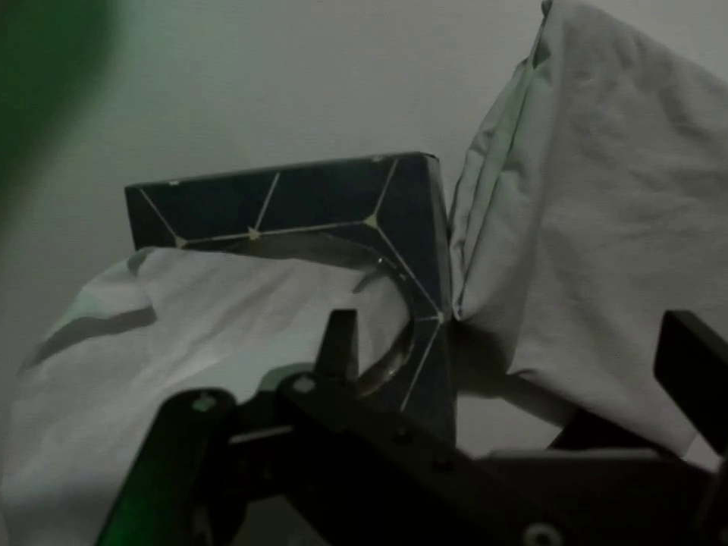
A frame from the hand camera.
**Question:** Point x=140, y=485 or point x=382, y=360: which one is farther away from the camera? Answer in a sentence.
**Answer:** Of the two, point x=140, y=485 and point x=382, y=360, the farther is point x=382, y=360.

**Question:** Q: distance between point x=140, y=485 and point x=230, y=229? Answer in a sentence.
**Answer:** distance from point x=140, y=485 to point x=230, y=229 is roughly 125 millimeters

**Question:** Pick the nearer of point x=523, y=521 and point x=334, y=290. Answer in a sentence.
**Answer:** Of point x=334, y=290 and point x=523, y=521, the one nearer the lens is point x=523, y=521.

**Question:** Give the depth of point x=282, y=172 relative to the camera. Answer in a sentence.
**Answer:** From the viewpoint of this photo, point x=282, y=172 is 200 millimeters away.

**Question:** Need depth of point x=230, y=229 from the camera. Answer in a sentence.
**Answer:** Along the camera's viewing axis, point x=230, y=229 is 204 millimeters out.

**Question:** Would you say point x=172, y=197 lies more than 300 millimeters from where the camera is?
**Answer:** no

